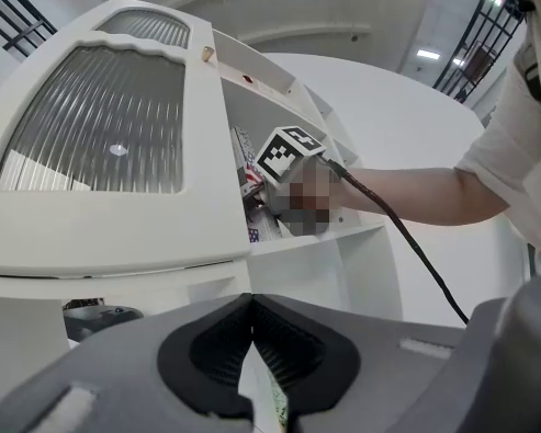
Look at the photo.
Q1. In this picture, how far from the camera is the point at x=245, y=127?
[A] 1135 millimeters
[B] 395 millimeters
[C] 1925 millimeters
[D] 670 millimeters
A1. [B]

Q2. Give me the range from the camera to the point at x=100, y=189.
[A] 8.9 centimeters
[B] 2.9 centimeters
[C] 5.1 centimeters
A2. [A]

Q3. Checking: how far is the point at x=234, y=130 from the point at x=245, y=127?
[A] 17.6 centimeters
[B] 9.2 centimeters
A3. [B]

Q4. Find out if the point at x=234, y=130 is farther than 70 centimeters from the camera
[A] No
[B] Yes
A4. [A]

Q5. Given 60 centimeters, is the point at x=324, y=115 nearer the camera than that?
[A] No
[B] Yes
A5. [A]

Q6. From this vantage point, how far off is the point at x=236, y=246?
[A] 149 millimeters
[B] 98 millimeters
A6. [A]

